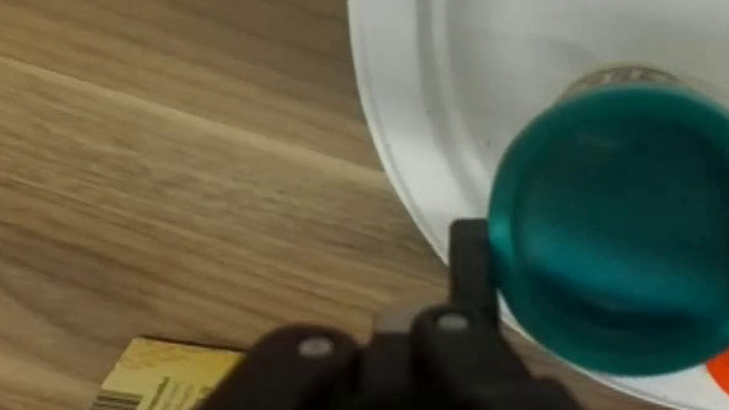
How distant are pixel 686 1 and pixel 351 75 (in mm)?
85

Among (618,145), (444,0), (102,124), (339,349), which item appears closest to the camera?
(339,349)

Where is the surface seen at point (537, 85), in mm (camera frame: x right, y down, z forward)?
(43, -30, 221)

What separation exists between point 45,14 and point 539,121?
148 millimetres

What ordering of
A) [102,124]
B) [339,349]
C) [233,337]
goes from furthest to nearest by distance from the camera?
[233,337]
[102,124]
[339,349]

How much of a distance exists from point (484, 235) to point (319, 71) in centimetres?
9.3

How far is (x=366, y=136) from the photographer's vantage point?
0.784ft

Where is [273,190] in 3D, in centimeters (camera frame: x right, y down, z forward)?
(-2.5, -0.4, 25.3)

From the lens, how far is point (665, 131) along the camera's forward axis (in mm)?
150

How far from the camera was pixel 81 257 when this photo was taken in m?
0.278

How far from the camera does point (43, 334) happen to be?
29.6cm

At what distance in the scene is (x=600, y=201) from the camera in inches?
6.10

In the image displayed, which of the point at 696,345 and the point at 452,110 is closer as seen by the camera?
the point at 696,345

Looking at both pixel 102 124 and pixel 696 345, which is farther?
pixel 102 124

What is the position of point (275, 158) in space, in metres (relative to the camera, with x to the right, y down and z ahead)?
(-0.024, -0.013, 0.248)

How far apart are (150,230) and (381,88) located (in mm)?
95

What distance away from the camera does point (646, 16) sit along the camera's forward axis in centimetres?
20.7

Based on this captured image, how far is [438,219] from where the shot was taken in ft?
0.735

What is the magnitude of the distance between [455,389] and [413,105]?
113 millimetres

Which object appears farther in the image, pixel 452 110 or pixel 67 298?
pixel 67 298

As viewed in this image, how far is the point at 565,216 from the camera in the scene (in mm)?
157

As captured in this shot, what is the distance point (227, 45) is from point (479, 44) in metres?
0.066

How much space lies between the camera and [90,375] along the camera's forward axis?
0.301 m
